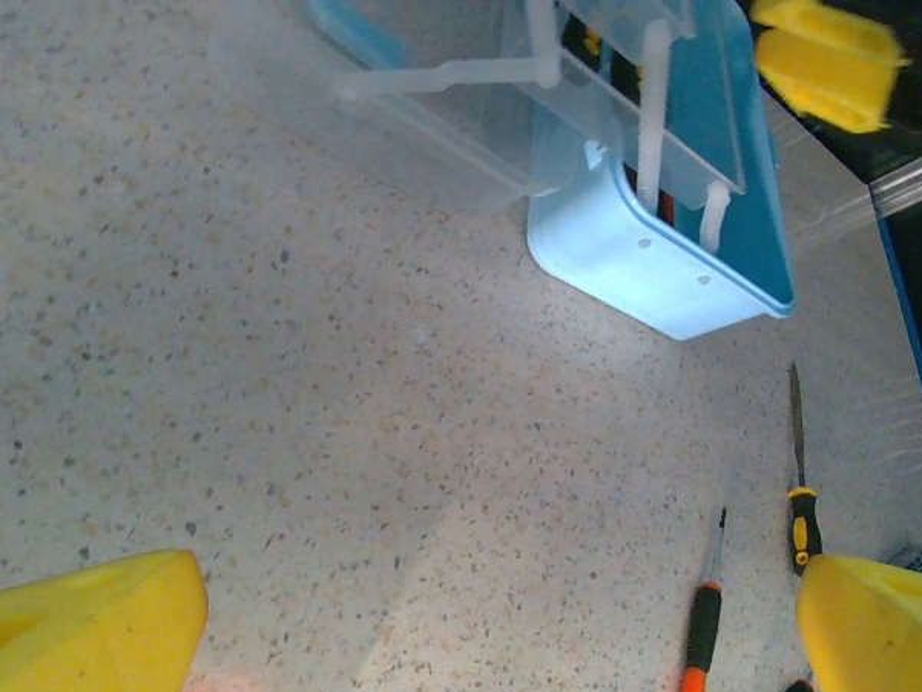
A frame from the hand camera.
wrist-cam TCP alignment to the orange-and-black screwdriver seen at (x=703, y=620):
Right: 4.1in and down: 7.1in
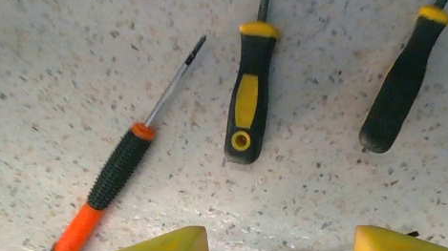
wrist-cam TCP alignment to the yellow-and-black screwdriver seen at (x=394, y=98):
Right: 1.8in and up: 0.4in
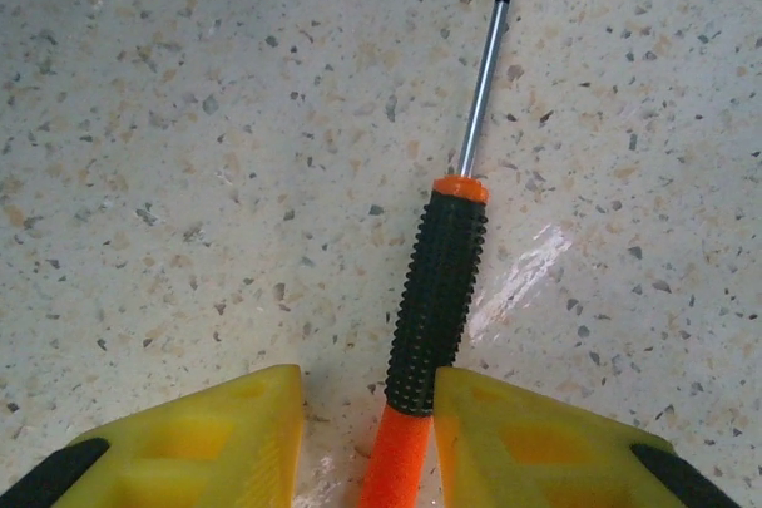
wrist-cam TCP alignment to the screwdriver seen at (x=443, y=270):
Right: 0.6in and up: 0.8in
